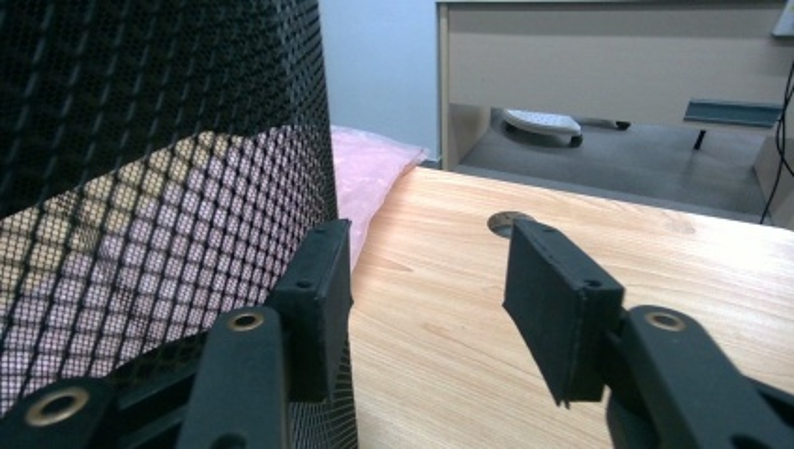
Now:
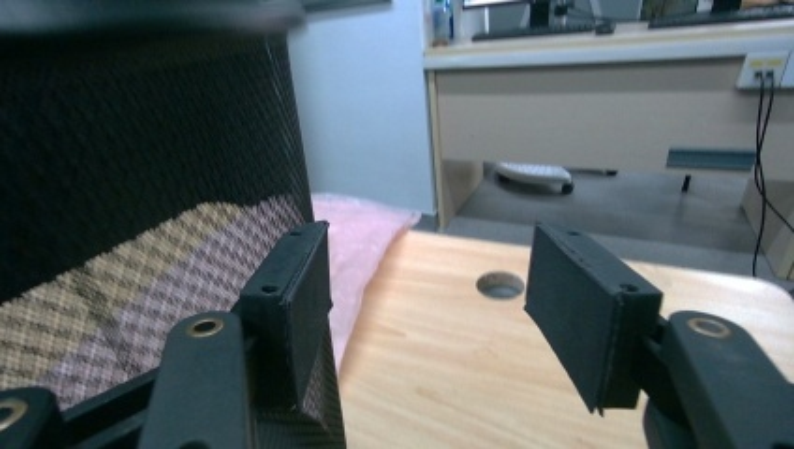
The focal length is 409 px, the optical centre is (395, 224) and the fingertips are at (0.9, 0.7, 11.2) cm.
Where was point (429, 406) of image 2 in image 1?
[437, 342]
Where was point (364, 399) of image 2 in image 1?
[367, 332]
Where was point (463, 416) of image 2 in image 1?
[472, 352]
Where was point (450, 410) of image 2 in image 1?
[458, 346]
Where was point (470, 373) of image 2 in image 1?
[480, 310]
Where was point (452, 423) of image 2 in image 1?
[460, 359]
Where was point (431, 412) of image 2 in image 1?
[438, 348]
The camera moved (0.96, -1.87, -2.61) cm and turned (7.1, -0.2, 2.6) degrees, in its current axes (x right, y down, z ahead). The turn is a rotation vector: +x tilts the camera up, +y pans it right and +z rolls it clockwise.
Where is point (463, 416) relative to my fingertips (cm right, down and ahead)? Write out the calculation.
Same point in image 1: (472, 352)
Lens distortion: small
Without the rotation = (472, 352) rotated by (-7.1, 0.2, -2.6) degrees = (484, 406)
Disparity in x = 484 - 463 = 21 px
Pixels from centre = 484 - 395 = 89 px
Depth = (focal length × move right - pixels from centre × move ahead) / disparity = (409 × 0.96 - 89 × (-2.61)) / 21 = (392.64 - (-232.29)) / 21 = 624.93 / 21 = 29.8 cm
Right of the camera = (x - centre x) × depth / focal length = (463 - 395) × 29.8 / 409 = 5.0 cm
Down from the camera = (y - centre y) × depth / focal length = (416 - 224) × 29.8 / 409 = 14.0 cm
From the fingertips = (right, down, depth) - fingertips = (5.0, 14.0, 29.8) - (0.9, 0.7, 11.2) = (4.1, 13.3, 18.6) cm
Between the fingers? no
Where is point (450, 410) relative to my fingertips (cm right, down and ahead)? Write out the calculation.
Same point in image 1: (458, 346)
Lens distortion: small
Without the rotation = (458, 346) rotated by (-7.1, 0.2, -2.6) degrees = (469, 400)
Disparity in x = 469 - 450 = 19 px
Pixels from centre = 469 - 395 = 74 px
Depth = (focal length × move right - pixels from centre × move ahead) / disparity = (409 × 0.96 - 74 × (-2.61)) / 19 = (392.64 - (-193.14)) / 19 = 585.78 / 19 = 30.8 cm
Right of the camera ≈ 4.2 cm
Down from the camera ≈ 14.2 cm
From the fingertips = (right, down, depth) - fingertips = (4.2, 14.2, 30.8) - (0.9, 0.7, 11.2) = (3.3, 13.5, 19.6) cm
Between the fingers? no
